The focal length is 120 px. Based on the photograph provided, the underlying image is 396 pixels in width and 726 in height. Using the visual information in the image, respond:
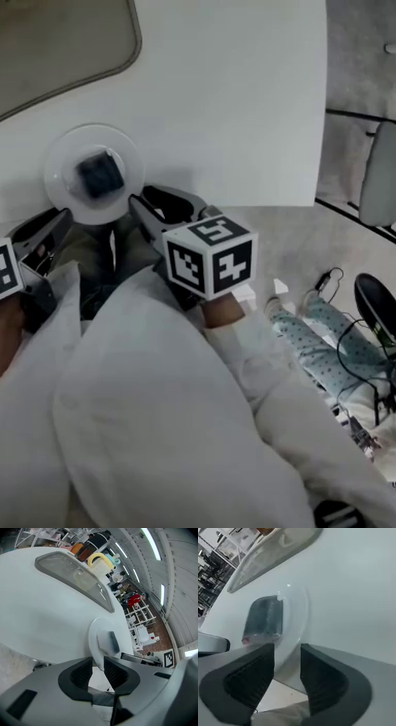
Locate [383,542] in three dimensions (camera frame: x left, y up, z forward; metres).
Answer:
(-0.107, 0.090, 0.104)

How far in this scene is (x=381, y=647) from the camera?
0.282ft

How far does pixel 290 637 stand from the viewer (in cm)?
14.0

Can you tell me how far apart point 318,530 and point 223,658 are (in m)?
0.252

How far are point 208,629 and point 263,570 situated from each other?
0.284 metres

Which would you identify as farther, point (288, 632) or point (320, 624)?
point (288, 632)

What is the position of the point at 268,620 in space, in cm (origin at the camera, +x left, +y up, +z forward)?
(3.3, 0.7, 14.2)

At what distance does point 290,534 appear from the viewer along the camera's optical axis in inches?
10.41

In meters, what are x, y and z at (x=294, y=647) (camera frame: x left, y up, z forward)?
(0.002, -0.021, 0.131)

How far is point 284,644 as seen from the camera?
14.4 cm

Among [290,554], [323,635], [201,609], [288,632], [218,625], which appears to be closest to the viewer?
[323,635]

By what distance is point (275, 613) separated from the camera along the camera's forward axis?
14.6 cm

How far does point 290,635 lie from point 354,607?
7.5 cm

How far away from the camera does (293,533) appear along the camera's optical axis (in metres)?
0.260

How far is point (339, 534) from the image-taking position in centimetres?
15.5

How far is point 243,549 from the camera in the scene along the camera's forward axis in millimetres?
1508

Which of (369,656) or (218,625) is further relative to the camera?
(218,625)

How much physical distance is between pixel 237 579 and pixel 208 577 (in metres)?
3.681

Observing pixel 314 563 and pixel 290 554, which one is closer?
pixel 314 563

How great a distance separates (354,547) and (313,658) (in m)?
0.144

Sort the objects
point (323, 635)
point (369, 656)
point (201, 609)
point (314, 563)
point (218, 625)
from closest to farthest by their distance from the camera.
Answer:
point (369, 656) → point (323, 635) → point (314, 563) → point (218, 625) → point (201, 609)

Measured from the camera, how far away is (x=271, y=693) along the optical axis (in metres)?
0.126

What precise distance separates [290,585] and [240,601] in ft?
0.531
